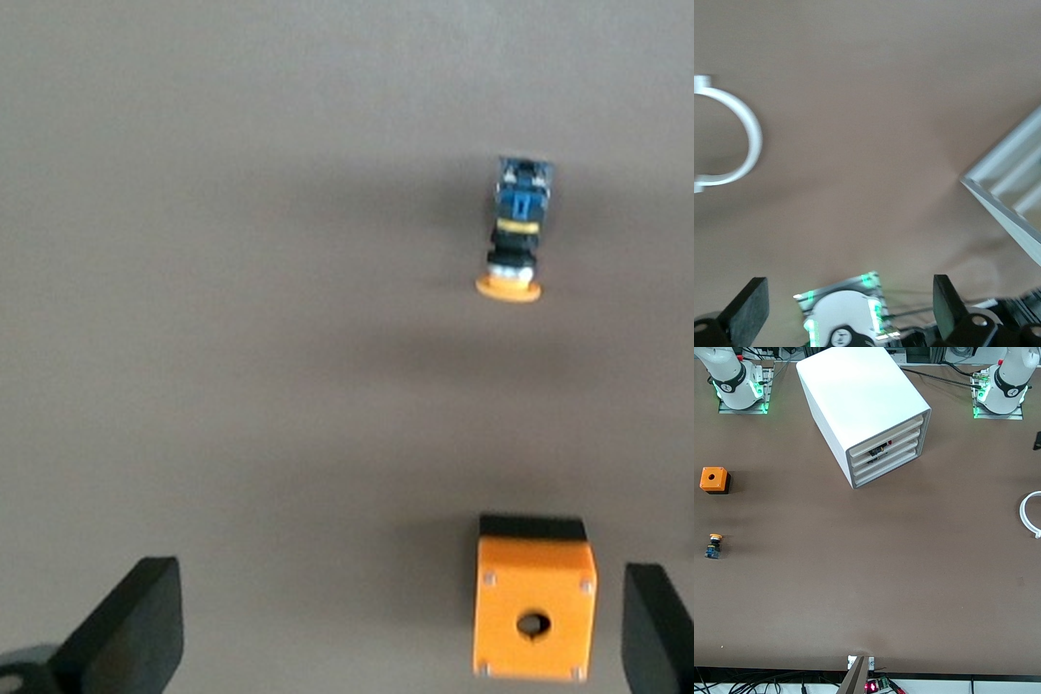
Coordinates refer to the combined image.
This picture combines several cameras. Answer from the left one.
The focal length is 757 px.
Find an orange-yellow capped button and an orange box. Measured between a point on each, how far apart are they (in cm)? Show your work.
Orange-yellow capped button: at (517, 232), depth ≈ 42.4 cm
Orange box: at (537, 597), depth ≈ 46.2 cm
Offset in the image plane ≈ 22.1 cm
Depth offset = 46.2 − 42.4 = 3.8 cm
Distance = √(offset in the image plane² + depth offset²) = √(22.1² + 3.8²) = 22.4 cm
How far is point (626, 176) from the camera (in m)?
0.447
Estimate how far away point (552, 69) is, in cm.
43.1
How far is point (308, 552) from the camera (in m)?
0.525
